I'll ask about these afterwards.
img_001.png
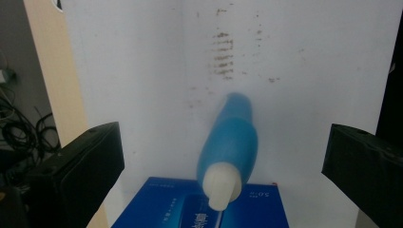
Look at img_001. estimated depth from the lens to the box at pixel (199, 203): 332 millimetres.
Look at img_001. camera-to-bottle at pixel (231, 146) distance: 188 millimetres.
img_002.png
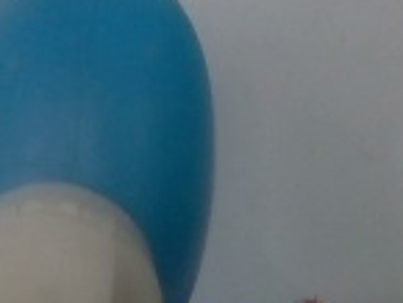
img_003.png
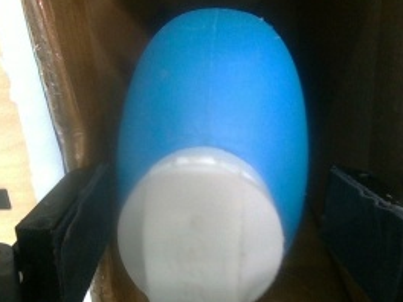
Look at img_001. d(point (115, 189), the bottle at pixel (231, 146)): 352 millimetres.
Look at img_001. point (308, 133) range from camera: 334 millimetres.
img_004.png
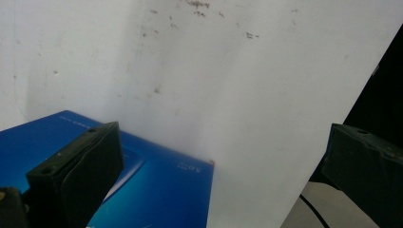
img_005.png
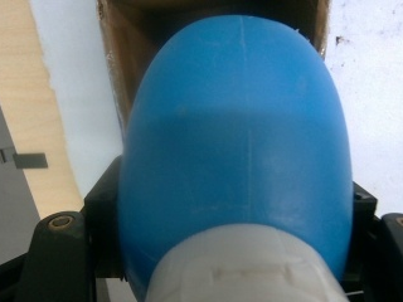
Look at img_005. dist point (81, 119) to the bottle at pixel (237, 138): 288 millimetres.
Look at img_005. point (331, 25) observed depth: 268 millimetres.
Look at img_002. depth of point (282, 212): 285 millimetres.
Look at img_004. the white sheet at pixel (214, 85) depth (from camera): 281 millimetres.
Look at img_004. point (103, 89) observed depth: 301 millimetres.
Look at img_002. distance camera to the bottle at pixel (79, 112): 95 millimetres.
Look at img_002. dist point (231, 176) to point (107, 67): 180 millimetres.
